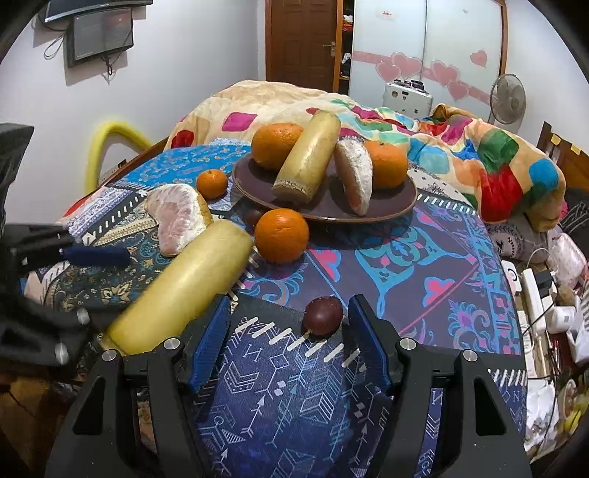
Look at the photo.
### How far into the scene is the surface at [286, 205], counting from the camera (m)? Leave out the unit.
0.188

### I'd like the distance from the camera to the passion fruit near [323, 315]. I need it in m. Leave out the unit.
0.113

### Distance to the surface at [411, 88] exceeds distance to the surface at [449, 152] by how much (m)? Leave out the unit.
0.724

### Check whether the distance from the camera to the surface at [348, 278] exceeds 0.082 meters. Yes or no?
yes

### Need to know how much deeper the surface at [170, 100] is than the surface at [458, 109]. I need it in m. Leave out the unit.
0.517

### The surface at [298, 158]: more than 0.4 meters from the lens or not? Yes or no?
no

### If you measured straight from the surface at [449, 152] to the passion fruit near [323, 315] with a ruler, what would you get (m)? Leave out the unit.
0.617

